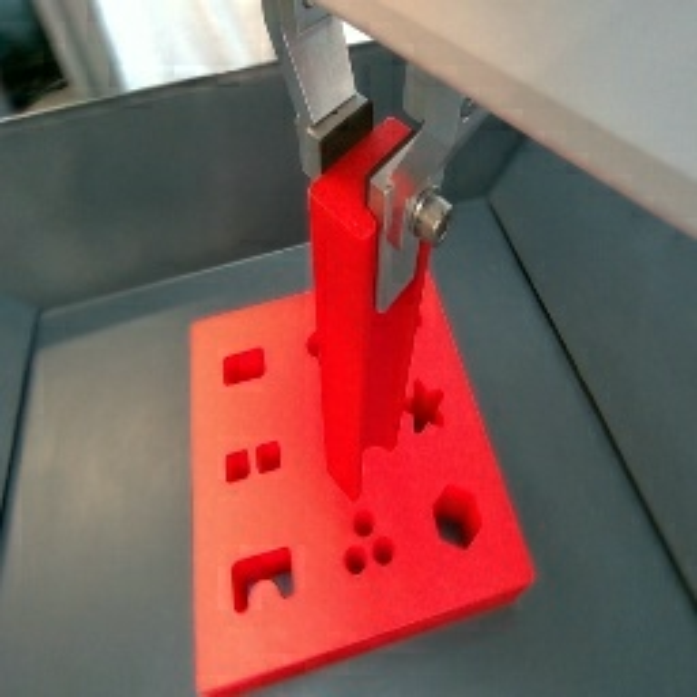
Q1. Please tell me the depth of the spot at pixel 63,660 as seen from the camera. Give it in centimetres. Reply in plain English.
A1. The camera is separated from the spot at pixel 63,660 by 31.6 centimeters.

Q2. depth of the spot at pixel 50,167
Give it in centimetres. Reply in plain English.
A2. From the viewpoint of this photo, the spot at pixel 50,167 is 39.6 centimeters away.

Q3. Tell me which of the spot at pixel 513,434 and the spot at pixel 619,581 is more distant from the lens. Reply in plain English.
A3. As for the spot at pixel 513,434 and the spot at pixel 619,581, the farther away is the spot at pixel 513,434.

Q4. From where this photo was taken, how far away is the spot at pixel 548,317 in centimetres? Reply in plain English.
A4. Along the camera's viewing axis, the spot at pixel 548,317 is 44.3 centimeters out.

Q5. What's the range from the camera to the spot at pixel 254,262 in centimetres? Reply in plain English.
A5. From the viewpoint of this photo, the spot at pixel 254,262 is 49.0 centimeters away.

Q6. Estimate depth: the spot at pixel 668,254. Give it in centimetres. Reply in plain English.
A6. Measured from the camera, the spot at pixel 668,254 is 34.9 centimeters away.

